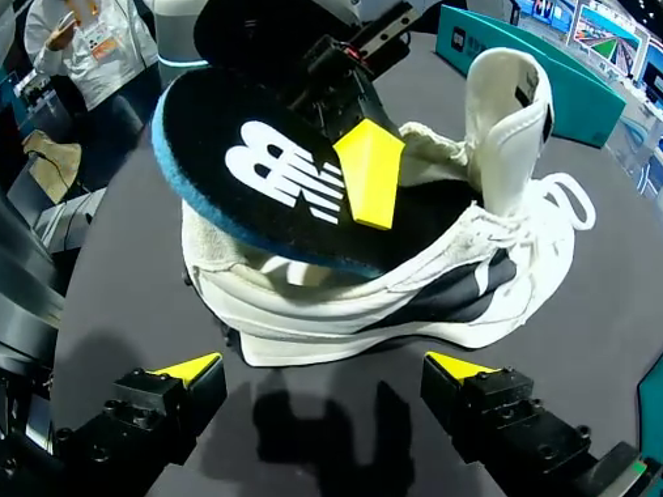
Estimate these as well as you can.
1. Estimate the distance between the camera and the spot at pixel (x=202, y=106).
6.2 centimeters
2. Please tell me the depth of the insole at (x=280, y=181) as seen from the camera.
7.7 centimeters
3. What's nearer the camera in this picture, the spot at pixel (x=304, y=478) or the spot at pixel (x=170, y=242)?
The spot at pixel (x=304, y=478)
4. Q: distance between the insole at (x=280, y=181) and the spot at pixel (x=170, y=242)?
20.2 centimeters
